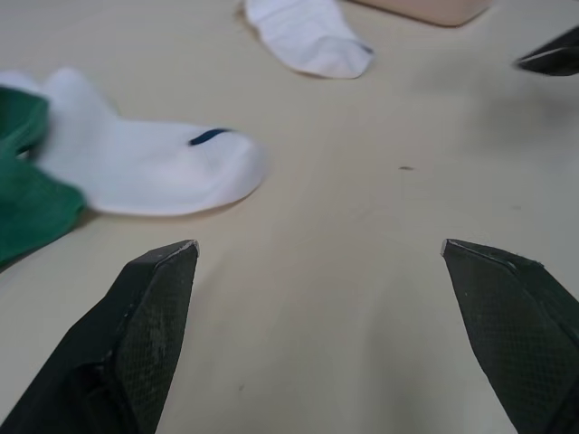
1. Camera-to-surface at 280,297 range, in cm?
14.0 cm
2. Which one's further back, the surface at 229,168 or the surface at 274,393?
the surface at 229,168
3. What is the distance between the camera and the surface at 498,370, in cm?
7.6 cm
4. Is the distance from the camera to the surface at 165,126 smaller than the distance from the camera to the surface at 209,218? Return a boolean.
false
